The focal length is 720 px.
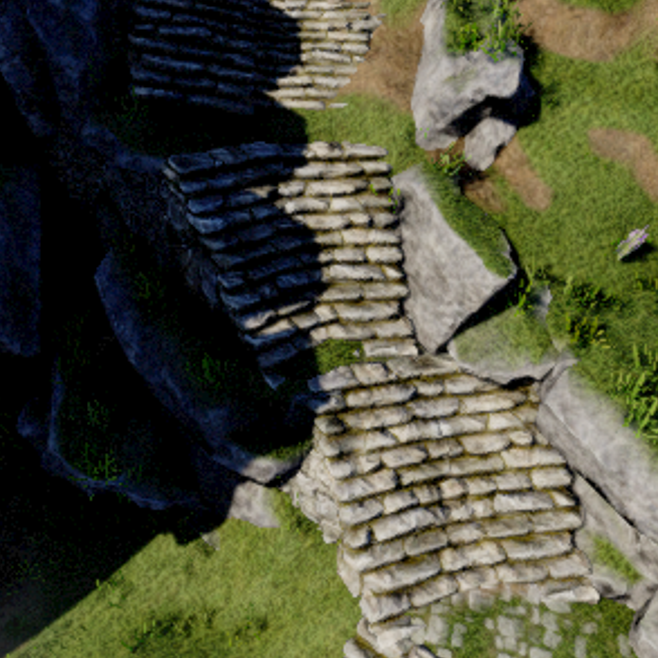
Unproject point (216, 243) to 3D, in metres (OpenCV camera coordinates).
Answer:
(-1.75, -1.37, 11.25)

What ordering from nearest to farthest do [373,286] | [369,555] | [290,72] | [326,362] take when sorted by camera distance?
[369,555] → [326,362] → [373,286] → [290,72]

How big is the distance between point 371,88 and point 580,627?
968 cm

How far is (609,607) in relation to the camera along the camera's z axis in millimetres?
11043

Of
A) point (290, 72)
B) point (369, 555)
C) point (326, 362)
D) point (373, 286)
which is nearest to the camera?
point (369, 555)

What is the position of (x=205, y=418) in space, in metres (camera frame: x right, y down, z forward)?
(-1.88, 1.34, 11.08)

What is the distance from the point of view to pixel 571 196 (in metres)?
12.9

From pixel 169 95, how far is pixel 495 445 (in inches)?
324

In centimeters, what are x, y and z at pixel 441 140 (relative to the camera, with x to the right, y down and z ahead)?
(208, -351, 1307)

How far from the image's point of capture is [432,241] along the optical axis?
39.7ft

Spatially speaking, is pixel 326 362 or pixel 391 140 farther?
pixel 391 140

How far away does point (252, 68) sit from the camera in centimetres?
1350

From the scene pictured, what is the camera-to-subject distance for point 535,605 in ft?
35.7

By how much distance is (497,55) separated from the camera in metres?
12.3

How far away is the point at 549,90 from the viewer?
13.4 m

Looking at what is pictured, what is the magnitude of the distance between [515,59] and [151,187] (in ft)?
21.7

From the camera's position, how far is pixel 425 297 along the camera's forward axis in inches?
480

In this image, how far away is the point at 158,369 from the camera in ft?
38.0

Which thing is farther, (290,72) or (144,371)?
(290,72)

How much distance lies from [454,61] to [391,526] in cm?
806

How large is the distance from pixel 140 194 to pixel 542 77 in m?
7.85

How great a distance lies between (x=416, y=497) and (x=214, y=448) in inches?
125

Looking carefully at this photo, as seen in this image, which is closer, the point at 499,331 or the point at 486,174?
the point at 499,331
